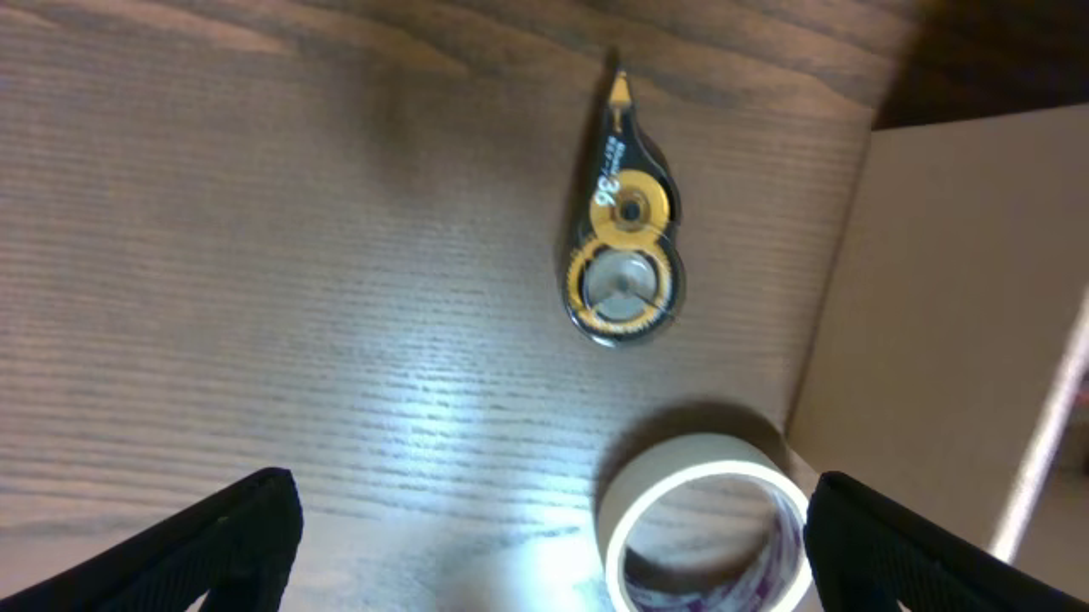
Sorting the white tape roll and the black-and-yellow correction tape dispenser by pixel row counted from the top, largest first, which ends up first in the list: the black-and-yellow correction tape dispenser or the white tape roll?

the white tape roll

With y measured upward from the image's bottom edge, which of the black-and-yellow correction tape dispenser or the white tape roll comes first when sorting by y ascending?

the white tape roll

